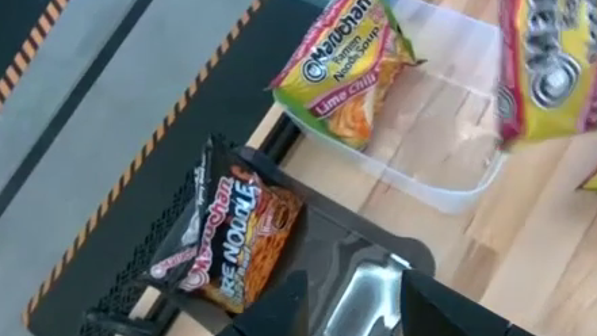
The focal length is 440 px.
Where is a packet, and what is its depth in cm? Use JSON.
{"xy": [352, 56], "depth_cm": 36.0}
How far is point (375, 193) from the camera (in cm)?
41.5
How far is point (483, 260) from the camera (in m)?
0.375
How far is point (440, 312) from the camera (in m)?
0.080
